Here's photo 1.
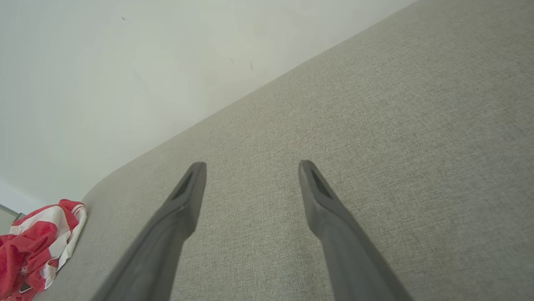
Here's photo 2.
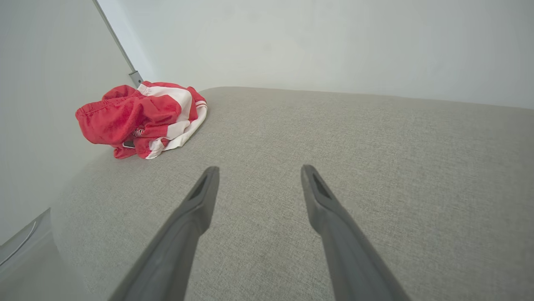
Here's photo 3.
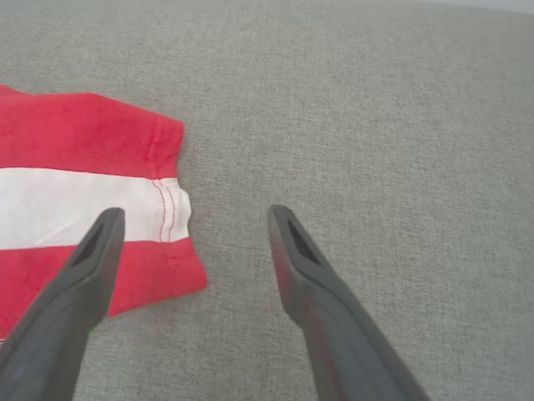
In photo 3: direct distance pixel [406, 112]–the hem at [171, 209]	17.8 cm.
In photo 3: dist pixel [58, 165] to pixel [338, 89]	19.6 cm.
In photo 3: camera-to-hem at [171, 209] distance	18.7 cm.
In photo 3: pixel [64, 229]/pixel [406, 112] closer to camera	Pixel [64, 229].
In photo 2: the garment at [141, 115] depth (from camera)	33.0 cm.
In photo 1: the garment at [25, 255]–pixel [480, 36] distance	70.4 cm.
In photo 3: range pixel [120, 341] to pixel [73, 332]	12.1 cm.
